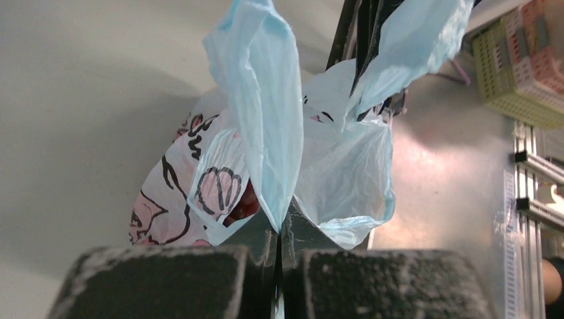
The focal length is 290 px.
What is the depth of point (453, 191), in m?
0.59
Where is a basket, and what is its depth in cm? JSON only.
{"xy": [510, 103], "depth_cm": 66.5}
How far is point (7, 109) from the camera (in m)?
0.34
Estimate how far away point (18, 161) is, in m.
0.33
